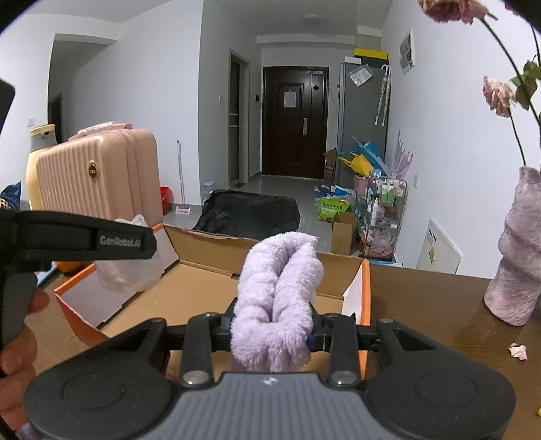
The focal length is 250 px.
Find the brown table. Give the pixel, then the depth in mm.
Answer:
(433, 305), 322 mm

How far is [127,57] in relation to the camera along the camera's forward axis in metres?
2.090

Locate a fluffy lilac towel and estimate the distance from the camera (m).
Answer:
(279, 298), 0.111 m

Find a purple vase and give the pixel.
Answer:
[517,264]

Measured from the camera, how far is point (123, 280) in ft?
0.573

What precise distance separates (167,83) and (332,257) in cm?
286.3

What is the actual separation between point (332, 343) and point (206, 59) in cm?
303.5

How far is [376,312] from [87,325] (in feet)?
1.141

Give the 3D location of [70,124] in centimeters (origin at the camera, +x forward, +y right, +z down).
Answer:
(264.8, -313.0, -186.6)

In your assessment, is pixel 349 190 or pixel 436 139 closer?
pixel 436 139

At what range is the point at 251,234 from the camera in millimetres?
1185

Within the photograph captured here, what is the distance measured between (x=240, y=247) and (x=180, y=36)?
291.3 centimetres

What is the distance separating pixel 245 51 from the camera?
3.054 m

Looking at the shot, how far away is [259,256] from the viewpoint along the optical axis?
138 mm

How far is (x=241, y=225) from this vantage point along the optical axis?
1203mm

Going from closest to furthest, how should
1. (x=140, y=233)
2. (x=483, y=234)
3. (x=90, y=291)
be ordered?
(x=140, y=233), (x=90, y=291), (x=483, y=234)

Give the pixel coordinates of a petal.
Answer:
[517,350]

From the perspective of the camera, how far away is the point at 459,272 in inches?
31.40

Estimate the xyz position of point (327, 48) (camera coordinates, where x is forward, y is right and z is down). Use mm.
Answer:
(3330, 976, -3411)

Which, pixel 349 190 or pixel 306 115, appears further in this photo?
pixel 306 115

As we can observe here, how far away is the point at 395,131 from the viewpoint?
201.7 cm
